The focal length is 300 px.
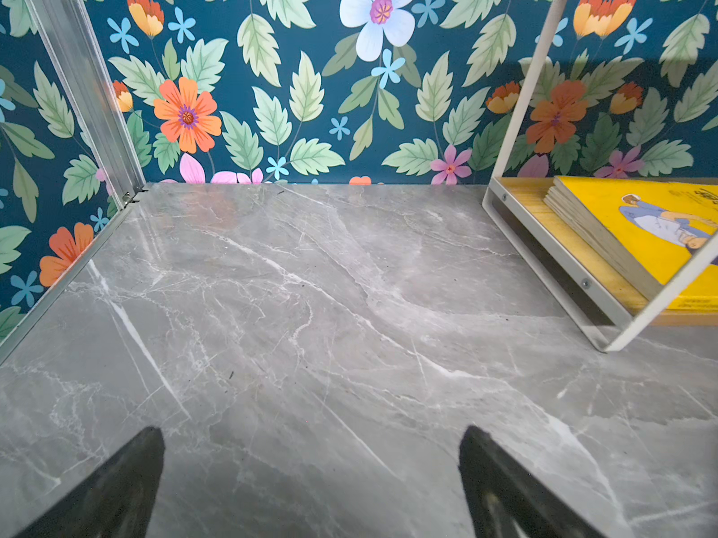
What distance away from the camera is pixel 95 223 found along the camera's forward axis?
1.194ft

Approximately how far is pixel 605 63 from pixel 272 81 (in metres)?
0.410

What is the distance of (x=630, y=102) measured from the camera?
45.7 centimetres

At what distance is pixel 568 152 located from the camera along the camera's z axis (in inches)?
19.02

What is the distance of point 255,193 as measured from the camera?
38.5 centimetres

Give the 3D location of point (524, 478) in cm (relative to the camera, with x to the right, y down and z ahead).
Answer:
(3.8, 4.6, 7.7)

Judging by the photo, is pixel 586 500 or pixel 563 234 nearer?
pixel 586 500

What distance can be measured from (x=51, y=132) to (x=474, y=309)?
48.0cm

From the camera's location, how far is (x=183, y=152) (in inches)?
15.90

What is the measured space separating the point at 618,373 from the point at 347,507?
20.9 cm

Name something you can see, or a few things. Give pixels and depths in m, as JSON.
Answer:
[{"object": "yellow book", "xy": [667, 234], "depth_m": 0.279}]

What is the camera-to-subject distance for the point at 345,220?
35.8 centimetres

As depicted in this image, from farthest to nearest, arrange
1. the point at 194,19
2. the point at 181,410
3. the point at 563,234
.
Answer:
the point at 194,19 > the point at 563,234 > the point at 181,410

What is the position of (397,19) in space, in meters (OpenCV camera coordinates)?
(0.041, -0.268, 0.361)

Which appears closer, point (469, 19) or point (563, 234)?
point (563, 234)

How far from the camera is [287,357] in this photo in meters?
0.214

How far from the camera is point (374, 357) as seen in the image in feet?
0.732

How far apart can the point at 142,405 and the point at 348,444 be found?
13.3 centimetres
